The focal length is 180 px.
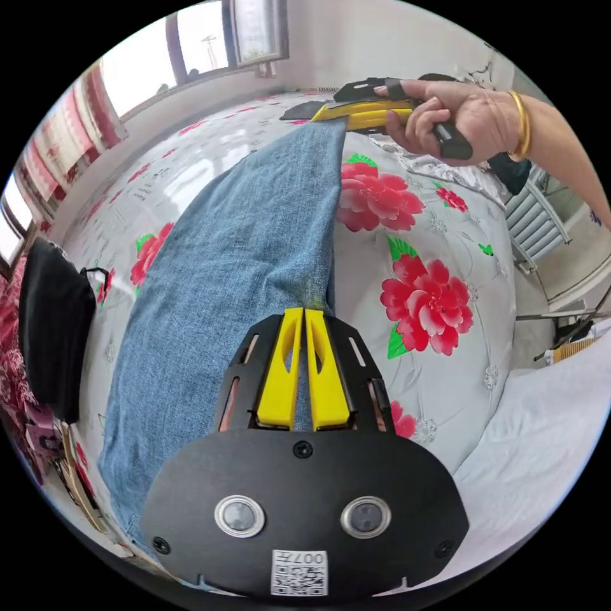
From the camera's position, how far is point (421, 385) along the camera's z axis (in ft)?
0.465

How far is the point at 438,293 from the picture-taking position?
0.171m

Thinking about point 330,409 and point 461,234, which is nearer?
point 330,409

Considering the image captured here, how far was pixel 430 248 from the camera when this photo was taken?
19.4 cm

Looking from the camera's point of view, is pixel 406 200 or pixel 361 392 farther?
pixel 406 200

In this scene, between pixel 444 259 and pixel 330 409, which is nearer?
pixel 330 409

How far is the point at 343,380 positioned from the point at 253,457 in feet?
0.161

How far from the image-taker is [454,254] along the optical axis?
19.2cm

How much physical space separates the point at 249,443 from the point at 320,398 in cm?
3.4

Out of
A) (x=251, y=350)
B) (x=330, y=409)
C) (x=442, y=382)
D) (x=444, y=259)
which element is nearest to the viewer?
(x=330, y=409)

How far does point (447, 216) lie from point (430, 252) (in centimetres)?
12.0

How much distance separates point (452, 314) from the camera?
0.162 meters

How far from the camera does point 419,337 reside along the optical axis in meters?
0.157

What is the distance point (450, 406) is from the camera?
0.130 metres

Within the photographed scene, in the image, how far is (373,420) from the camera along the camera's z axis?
6.0 centimetres

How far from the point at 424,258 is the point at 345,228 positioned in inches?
4.08

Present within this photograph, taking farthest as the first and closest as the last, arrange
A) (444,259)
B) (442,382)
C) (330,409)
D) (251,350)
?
1. (444,259)
2. (442,382)
3. (251,350)
4. (330,409)

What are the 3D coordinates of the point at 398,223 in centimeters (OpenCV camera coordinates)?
(12.2, -11.7, 20.7)

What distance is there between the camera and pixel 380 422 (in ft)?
0.198

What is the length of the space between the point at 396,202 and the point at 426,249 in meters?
0.095

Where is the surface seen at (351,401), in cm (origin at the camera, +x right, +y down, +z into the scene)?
(1.8, 3.7, 6.7)

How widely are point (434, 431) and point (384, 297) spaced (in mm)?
146

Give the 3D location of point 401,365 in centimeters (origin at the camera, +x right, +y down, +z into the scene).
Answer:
(8.7, 5.0, 14.9)
